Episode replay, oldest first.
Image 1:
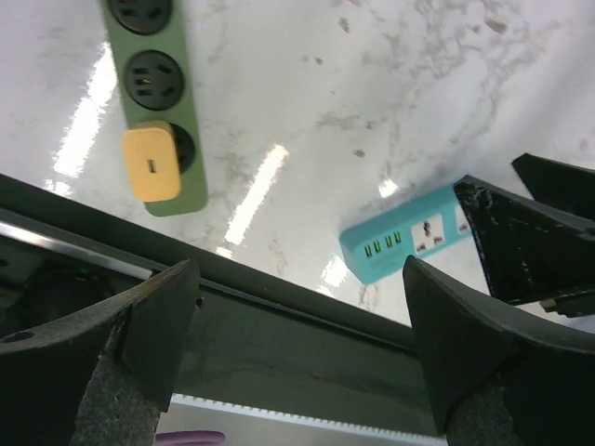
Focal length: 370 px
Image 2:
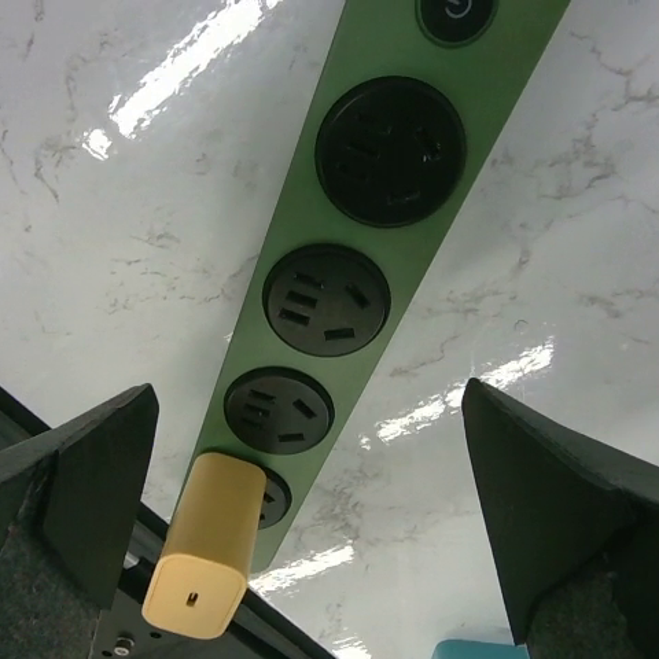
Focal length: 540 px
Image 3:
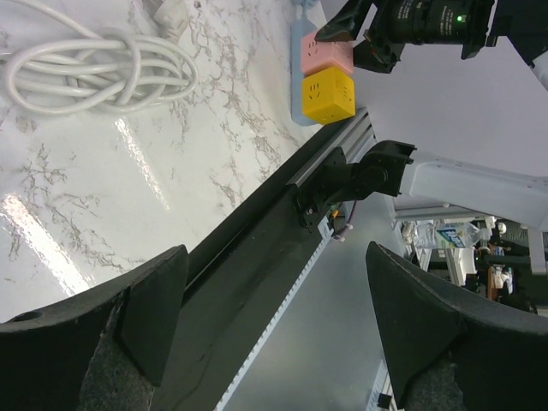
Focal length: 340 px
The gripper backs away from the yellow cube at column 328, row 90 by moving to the left.
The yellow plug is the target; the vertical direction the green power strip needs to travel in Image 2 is down.
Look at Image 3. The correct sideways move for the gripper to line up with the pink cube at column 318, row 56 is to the right.
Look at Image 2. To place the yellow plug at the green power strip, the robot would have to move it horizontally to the right in the image.
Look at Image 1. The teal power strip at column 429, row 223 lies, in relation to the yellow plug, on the right side of it in the image.
